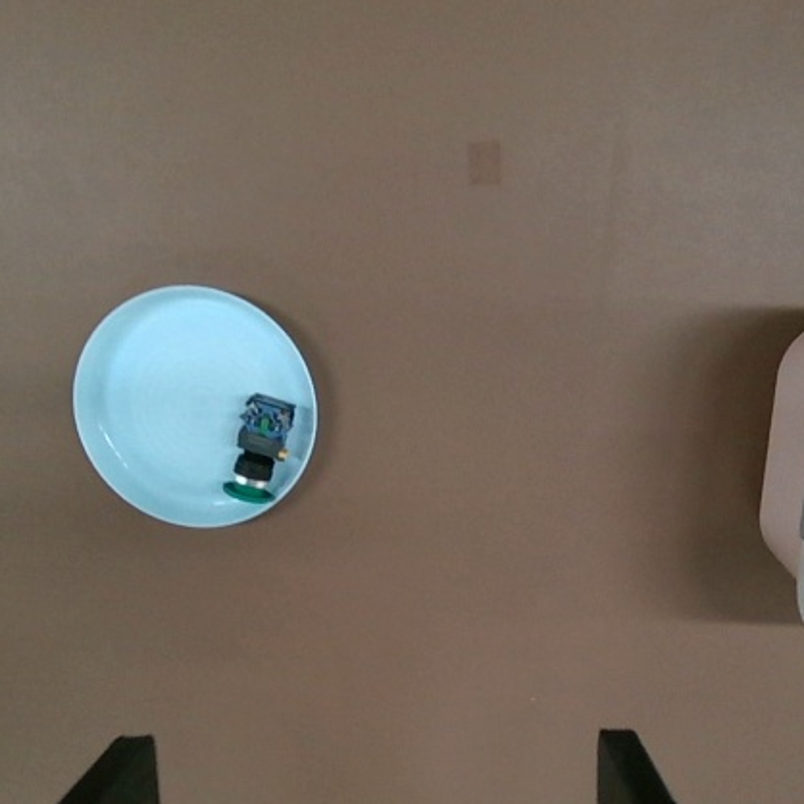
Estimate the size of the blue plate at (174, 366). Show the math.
True span ≈ 18.5 cm
Edges: (74, 406), (316, 406)
Span in pixels = 316 - 74 = 242 px
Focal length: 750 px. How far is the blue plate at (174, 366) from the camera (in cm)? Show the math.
Depth = focal length × true span / span in pixels = 750 × 18.5 / 242 = 57.3 cm
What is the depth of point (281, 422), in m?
0.556
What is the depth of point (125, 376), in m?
0.569
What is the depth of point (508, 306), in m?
0.557
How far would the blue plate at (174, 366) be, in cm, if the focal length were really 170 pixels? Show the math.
Depth = focal length × true span / span in pixels = 170 × 18.5 / 242 = 13.0 cm
